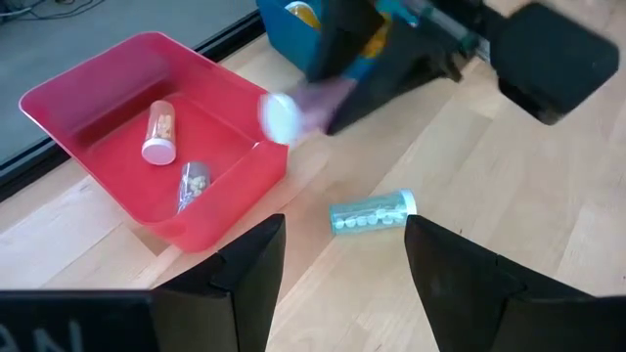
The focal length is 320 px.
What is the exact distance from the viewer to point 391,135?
0.31 m

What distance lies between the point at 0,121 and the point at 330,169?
6.344ft

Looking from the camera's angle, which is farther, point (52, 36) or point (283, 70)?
point (52, 36)

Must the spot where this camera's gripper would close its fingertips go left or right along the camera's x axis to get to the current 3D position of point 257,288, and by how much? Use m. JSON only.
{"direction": "left", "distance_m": 0.025}

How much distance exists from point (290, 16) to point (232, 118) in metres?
0.12

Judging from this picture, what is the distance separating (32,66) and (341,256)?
2250mm

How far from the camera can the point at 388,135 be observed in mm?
306

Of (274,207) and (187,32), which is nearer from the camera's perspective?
(274,207)

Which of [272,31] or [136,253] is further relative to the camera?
[272,31]

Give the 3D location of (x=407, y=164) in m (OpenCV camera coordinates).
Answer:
(0.083, -0.013, 0.286)

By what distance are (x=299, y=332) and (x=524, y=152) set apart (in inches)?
10.06

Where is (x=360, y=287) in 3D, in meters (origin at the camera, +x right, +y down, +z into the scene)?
(0.032, 0.077, 0.224)

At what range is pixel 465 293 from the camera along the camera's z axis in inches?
2.80

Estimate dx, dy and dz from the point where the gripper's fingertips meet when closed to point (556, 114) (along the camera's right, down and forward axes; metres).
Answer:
(0.085, -0.045, 0.015)

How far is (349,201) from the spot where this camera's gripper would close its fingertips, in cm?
15.5

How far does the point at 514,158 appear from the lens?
288 mm

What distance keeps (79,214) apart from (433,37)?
0.958 feet

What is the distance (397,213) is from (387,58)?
0.12 metres

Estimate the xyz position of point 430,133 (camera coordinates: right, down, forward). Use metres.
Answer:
(0.112, -0.045, 0.307)

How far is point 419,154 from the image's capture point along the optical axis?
0.29 metres

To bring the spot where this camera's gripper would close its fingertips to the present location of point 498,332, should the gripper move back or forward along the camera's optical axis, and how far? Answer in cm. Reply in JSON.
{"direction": "back", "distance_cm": 4.9}

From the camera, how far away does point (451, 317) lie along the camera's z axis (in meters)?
0.08

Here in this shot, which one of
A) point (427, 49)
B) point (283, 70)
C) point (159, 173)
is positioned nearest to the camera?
point (427, 49)

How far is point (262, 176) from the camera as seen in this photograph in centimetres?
24.3

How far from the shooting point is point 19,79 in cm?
164.8

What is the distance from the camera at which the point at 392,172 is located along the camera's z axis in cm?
28.2

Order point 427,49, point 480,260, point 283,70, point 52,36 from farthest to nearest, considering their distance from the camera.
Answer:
point 52,36 → point 283,70 → point 427,49 → point 480,260
